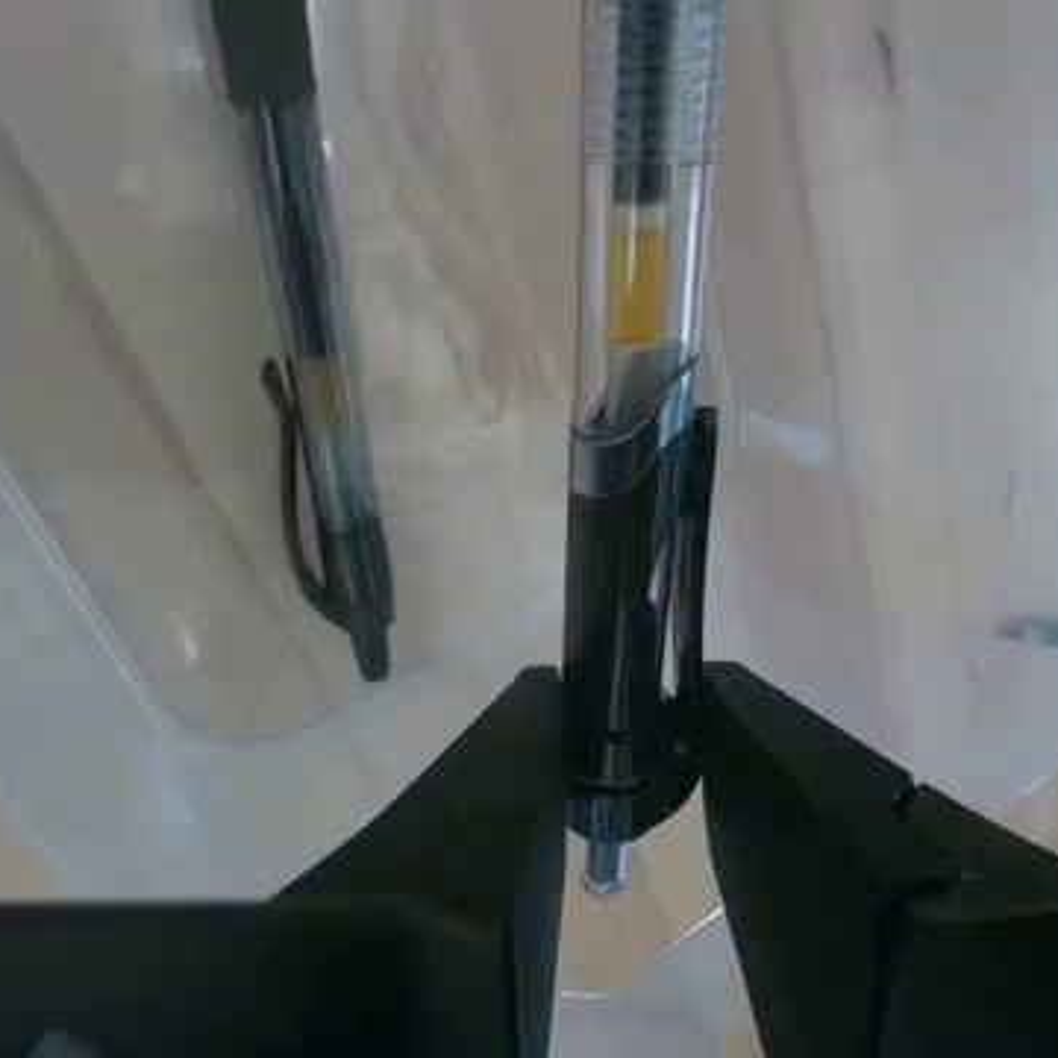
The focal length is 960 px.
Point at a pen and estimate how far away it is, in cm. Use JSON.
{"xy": [606, 656], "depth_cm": 9.9}
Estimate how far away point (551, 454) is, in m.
0.174
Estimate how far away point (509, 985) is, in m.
0.065
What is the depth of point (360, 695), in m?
0.174
